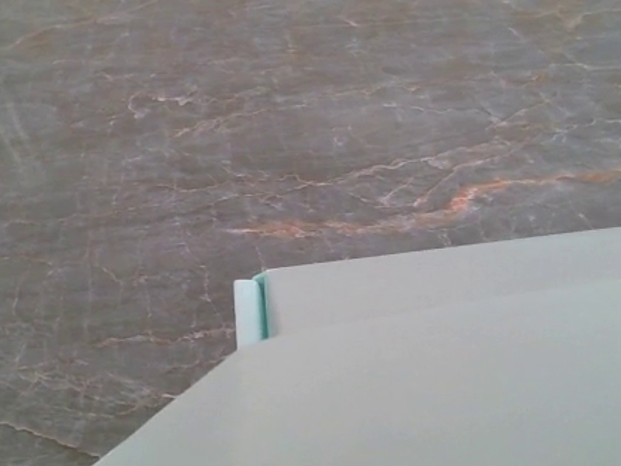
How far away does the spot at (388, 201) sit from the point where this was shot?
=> Maybe 24.2cm.
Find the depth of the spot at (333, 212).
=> Maybe 23.7cm.
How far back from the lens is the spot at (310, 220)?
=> 23.3cm.
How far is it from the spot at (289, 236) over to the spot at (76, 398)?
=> Around 10.0cm.
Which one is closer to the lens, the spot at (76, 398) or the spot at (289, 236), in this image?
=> The spot at (76, 398) is nearer the lens.
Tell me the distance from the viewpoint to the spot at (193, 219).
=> 23.6cm.
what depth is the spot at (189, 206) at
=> 24.2cm or so.
